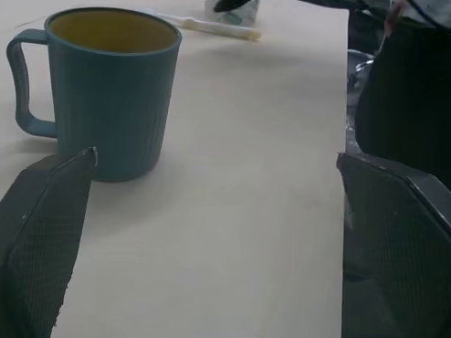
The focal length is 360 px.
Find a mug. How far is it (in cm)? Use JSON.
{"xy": [113, 57], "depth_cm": 18.8}
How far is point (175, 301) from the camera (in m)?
0.176
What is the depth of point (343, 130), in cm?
34.2
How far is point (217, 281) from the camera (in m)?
0.189
